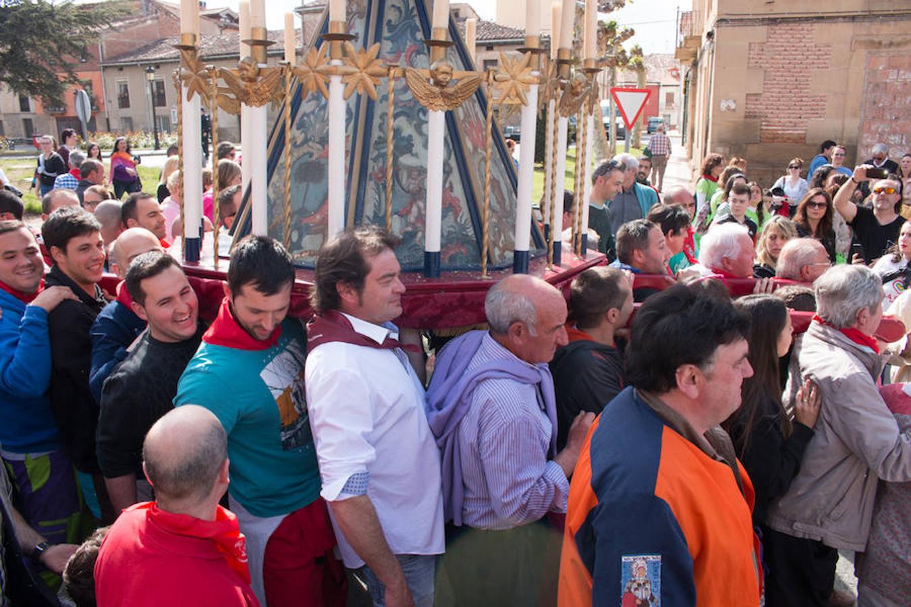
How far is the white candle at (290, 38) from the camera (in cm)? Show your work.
Edge pixels: (288, 11), (290, 64)
Actual size ~ 26.5 cm
Size in the image = sqrt((290 - 288)**2 + (64 - 11)**2) = 53 px
Focal length ~ 730 px
Depth = focal length * actual size / size in the image = 730 * 26.5 / 53 = 365.0 cm
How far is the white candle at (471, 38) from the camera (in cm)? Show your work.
Edge pixels: (475, 18), (474, 63)
Actual size ~ 25.7 cm
Size in the image = sqrt((475 - 474)**2 + (63 - 18)**2) = 45 px
Depth = focal length * actual size / size in the image = 730 * 25.7 / 45 = 416.9 cm
